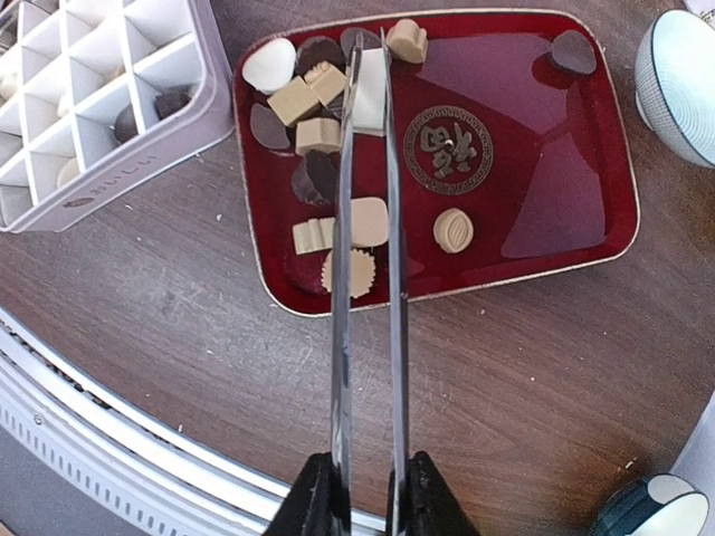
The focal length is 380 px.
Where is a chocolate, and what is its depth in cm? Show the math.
Location: (318, 136)
Edges: (317, 117), (317, 151)
Size in pixels = 151 - 117 = 34 px
Real size: about 1.8 cm
Distance from the camera = focal length * real size / size in pixels = 380 * 1.8 / 34 = 20.1 cm
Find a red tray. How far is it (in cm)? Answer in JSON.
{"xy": [536, 191], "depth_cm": 21.8}
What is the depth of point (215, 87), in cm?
17.0
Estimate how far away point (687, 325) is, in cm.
22.8
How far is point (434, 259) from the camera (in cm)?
22.1
